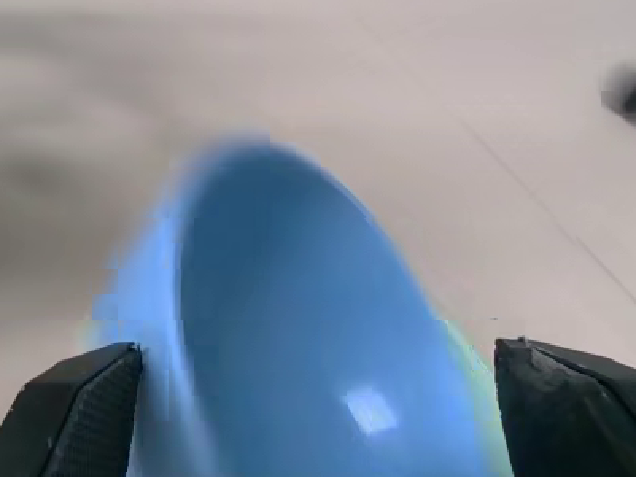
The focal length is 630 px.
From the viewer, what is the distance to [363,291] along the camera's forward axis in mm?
174

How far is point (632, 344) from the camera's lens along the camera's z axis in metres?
0.319

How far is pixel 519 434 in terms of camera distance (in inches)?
3.62

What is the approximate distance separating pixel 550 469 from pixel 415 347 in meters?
0.095

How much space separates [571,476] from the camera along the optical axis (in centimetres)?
7.6

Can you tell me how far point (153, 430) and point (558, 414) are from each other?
0.183 ft

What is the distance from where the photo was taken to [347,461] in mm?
156

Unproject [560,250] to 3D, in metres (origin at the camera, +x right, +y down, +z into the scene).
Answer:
(0.135, 0.007, 0.365)

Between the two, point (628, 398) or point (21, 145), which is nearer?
point (628, 398)

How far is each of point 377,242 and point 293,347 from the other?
0.125 feet

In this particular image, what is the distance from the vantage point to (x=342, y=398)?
0.167 m

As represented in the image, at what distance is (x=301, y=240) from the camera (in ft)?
0.550

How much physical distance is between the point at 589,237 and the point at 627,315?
0.061 metres

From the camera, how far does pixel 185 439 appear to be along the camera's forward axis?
0.285 ft

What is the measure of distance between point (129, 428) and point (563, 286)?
0.299 m

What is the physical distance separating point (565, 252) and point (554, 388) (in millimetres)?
302

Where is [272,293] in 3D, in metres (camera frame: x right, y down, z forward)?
(-0.012, 0.014, 0.163)

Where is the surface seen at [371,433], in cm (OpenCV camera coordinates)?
(1.4, 5.1, 16.4)

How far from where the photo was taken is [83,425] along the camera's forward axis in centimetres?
7.0
